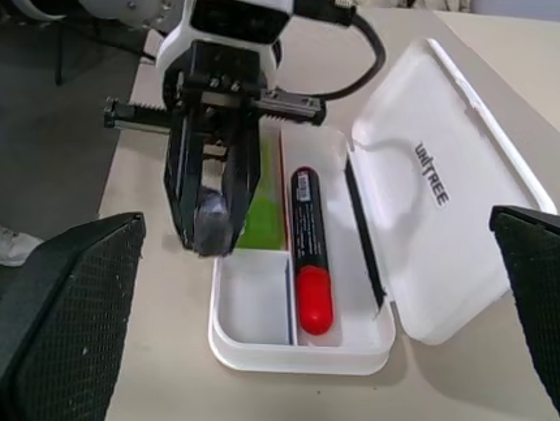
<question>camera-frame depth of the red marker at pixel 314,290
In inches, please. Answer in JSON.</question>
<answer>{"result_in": 10.2}</answer>
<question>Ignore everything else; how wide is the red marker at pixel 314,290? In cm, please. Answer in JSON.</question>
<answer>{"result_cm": 1.8}</answer>
